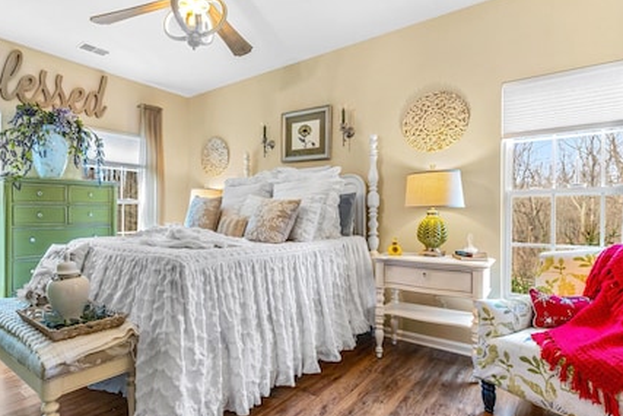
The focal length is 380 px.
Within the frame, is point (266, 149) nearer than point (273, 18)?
No

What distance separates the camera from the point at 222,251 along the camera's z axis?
6.88 ft

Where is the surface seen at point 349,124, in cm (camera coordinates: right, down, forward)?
(33, -80, 385)

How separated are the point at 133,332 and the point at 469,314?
2.52m

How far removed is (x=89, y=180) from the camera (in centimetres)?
345

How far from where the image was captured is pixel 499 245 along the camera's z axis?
3234mm

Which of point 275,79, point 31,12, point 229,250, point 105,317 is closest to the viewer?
point 105,317

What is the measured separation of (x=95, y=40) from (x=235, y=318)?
2978 millimetres

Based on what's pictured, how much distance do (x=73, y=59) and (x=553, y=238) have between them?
458 centimetres

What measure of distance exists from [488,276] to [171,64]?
354 centimetres

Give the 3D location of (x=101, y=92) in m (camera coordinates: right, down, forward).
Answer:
(-2.31, -1.26, 3.90)

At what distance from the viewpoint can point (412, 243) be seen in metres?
3.55

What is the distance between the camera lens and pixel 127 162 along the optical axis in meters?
4.23

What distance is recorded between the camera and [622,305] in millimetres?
2227

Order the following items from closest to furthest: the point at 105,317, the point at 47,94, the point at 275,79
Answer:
1. the point at 105,317
2. the point at 47,94
3. the point at 275,79

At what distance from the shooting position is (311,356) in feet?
8.76

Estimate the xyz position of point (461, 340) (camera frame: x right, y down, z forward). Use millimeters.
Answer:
(1170, 1074, 3328)

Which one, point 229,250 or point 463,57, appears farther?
point 463,57

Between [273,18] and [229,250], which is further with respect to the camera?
[273,18]

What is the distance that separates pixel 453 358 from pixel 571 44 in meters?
2.41

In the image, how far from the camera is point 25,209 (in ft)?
9.57

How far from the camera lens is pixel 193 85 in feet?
15.1

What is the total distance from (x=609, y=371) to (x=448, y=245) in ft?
5.17
